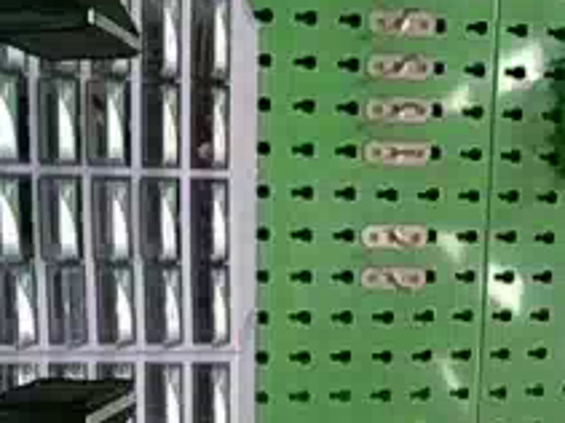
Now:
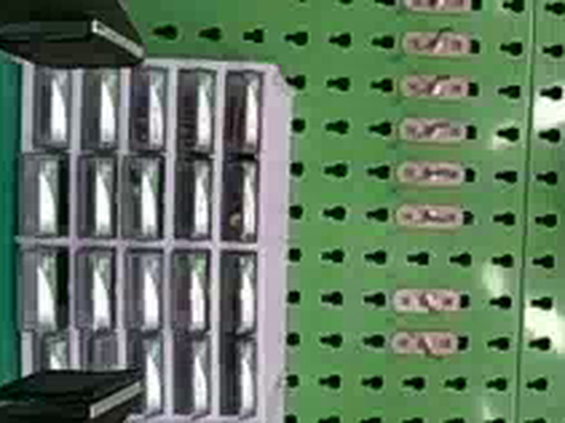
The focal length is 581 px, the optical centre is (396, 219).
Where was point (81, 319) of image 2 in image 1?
[47, 250]
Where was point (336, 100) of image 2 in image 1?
[303, 34]
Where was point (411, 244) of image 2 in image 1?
[379, 180]
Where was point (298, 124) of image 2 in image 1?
[265, 59]
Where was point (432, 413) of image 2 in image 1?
[400, 346]
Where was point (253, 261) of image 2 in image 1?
[223, 188]
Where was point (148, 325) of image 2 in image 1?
[117, 254]
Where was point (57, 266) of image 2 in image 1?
[20, 194]
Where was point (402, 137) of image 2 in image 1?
[371, 73]
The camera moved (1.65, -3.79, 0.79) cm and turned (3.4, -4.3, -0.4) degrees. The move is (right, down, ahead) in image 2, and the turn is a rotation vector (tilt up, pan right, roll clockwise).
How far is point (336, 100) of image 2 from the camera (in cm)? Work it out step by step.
In image 1: (303, 34)
Lens distortion: small
Without the rotation = (303, 34) rotated by (-3.4, 4.3, 0.4) degrees = (350, 72)
Parallax in y = 72 − 100 = -28 px
Pixels from centre = 72 − 219 = -147 px
Depth = (focal length × move down − pixels from centre × move ahead) / parallax = (581 × (-3.79) − (-147) × 0.79) / (-28) = (-2201.99 − (-116.13)) / (-28) = -2085.86 / (-28) = 74.5 cm
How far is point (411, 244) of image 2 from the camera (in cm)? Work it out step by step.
In image 1: (379, 180)
Lens distortion: small
Without the rotation = (379, 180) rotated by (-3.4, 4.3, 0.4) degrees = (423, 215)
Parallax in y = 215 − 244 = -29 px
Pixels from centre = 215 − 219 = -4 px
Depth = (focal length × move down − pixels from centre × move ahead) / parallax = (581 × (-3.79) − (-4) × 0.79) / (-29) = (-2201.99 − (-3.16)) / (-29) = -2198.83 / (-29) = 75.8 cm
